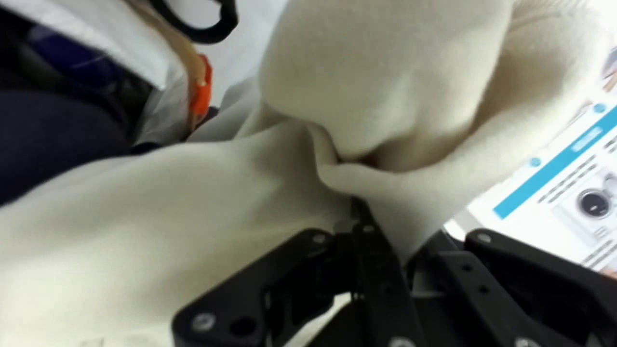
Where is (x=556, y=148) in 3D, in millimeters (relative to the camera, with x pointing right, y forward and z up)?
(392, 568, 42)

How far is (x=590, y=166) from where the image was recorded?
54.9 centimetres

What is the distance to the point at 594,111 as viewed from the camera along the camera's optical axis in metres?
0.558

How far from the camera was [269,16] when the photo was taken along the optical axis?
0.507 meters

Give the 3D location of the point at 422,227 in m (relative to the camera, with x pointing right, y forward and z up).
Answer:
(0.034, 0.110, -0.016)

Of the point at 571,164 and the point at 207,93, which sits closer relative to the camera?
the point at 207,93

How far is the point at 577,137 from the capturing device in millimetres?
561

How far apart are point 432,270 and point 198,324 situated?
67mm

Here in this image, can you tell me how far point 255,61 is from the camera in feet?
1.835

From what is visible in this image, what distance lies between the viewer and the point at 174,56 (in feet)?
0.965

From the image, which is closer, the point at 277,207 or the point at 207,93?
the point at 277,207

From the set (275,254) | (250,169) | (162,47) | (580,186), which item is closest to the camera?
(275,254)

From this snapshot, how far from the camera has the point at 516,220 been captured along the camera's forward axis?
0.568 m

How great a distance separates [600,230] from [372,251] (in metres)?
0.599

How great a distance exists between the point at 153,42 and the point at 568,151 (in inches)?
23.89

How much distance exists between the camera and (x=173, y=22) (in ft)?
1.015

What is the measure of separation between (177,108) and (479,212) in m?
0.496

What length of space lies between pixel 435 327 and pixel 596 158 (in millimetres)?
624

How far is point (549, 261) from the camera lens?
0.350ft

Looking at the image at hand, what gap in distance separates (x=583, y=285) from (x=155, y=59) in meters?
0.278

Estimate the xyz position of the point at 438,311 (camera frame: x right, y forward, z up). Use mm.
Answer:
(32, 90, -35)

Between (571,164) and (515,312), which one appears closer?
(515,312)

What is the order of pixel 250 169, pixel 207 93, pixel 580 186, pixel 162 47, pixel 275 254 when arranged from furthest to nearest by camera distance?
pixel 580 186 > pixel 207 93 > pixel 162 47 > pixel 250 169 > pixel 275 254
